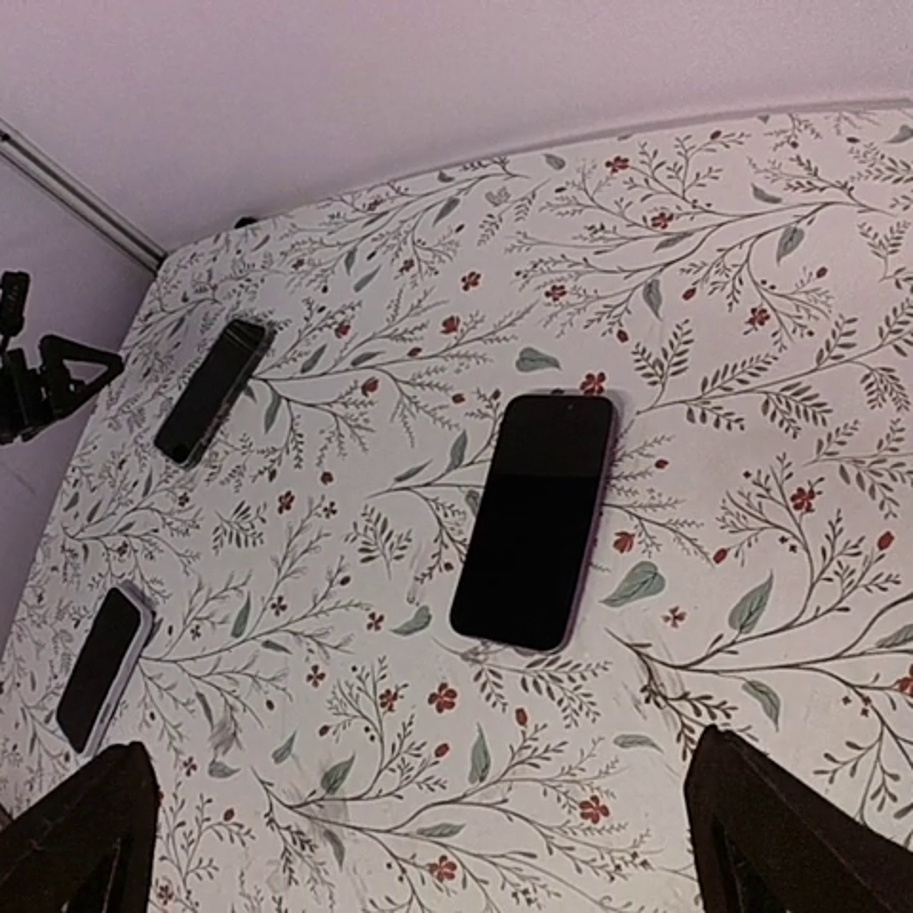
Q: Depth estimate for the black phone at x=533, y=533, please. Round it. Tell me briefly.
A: The black phone at x=533, y=533 sits 14 inches from the camera.
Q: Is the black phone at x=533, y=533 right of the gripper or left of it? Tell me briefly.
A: Measured against the claw, the black phone at x=533, y=533 lies right.
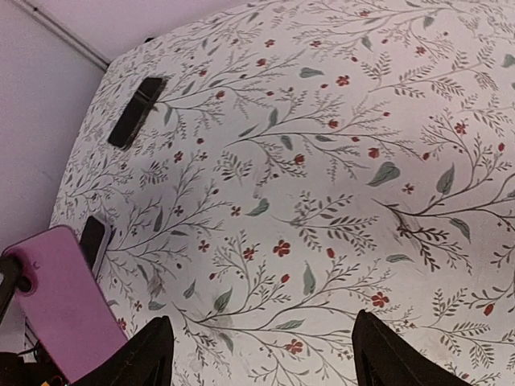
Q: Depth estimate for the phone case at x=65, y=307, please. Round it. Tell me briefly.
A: The phone case at x=65, y=307 sits 7 inches from the camera.
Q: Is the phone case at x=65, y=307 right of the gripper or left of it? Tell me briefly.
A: Measured against the claw, the phone case at x=65, y=307 lies left.
